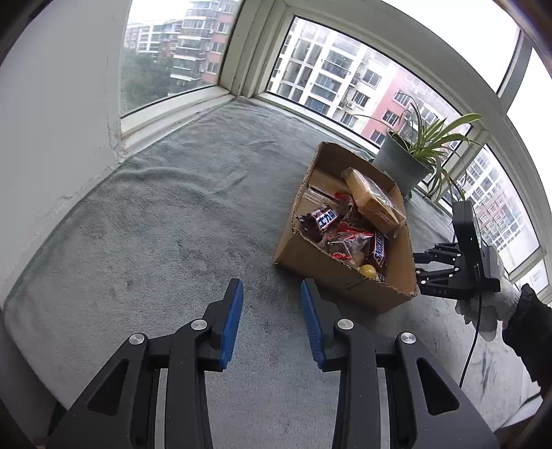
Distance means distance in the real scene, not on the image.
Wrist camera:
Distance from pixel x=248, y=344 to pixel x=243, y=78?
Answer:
Approximately 62.3cm.
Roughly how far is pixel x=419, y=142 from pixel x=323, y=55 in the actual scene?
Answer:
About 35.6cm.
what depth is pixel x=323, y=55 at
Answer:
About 44.0cm.
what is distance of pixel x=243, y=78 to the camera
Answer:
The depth is 48.9cm.
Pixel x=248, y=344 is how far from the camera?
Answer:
17.0cm, roughly.
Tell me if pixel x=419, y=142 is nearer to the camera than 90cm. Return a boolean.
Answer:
true
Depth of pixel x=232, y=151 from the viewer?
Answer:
Roughly 34.1cm from the viewpoint.
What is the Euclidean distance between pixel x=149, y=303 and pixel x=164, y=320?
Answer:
It's about 2.1cm.
